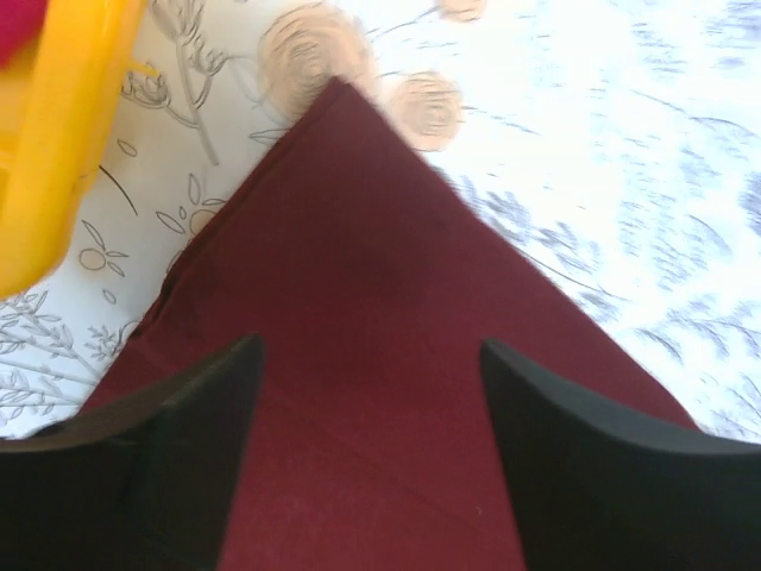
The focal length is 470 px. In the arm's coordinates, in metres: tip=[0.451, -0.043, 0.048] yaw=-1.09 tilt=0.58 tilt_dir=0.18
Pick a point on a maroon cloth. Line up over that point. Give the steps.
Maroon cloth: at (345, 252)
Where the gripper would land: (350, 307)
Error right in the picture ≈ -0.002 m
Error up in the picture ≈ 0.022 m
Picture right, in the arm's axes = (cos(yaw), sin(yaw)) = (cos(-1.09), sin(-1.09)) = (0.462, -0.887)
Picture up, in the arm's axes = (-sin(yaw), cos(yaw)) = (0.887, 0.462)
Move = error right * picture right + error up * picture up = -0.002 * (0.462, -0.887) + 0.022 * (0.887, 0.462) = (0.019, 0.012) m
New position = tip + move = (0.451, -0.043) + (0.019, 0.012) = (0.470, -0.031) m
Distance to move = sqrt(0.019^2 + 0.012^2) = 0.022 m
Lined up before the move (within 0.02 m)? 0.022 >= 0.02, so no
